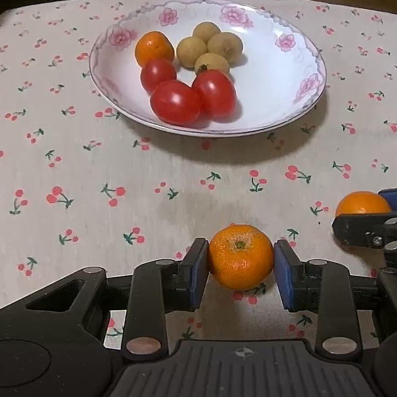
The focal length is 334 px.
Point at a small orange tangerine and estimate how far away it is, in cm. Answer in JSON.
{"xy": [241, 256], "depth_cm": 14.5}
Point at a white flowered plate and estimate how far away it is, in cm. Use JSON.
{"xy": [289, 93], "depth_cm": 26.0}
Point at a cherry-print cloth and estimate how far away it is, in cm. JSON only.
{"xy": [22, 182], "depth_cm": 18.9}
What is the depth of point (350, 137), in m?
0.259
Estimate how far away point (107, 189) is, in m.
0.199
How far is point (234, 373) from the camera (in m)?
0.053
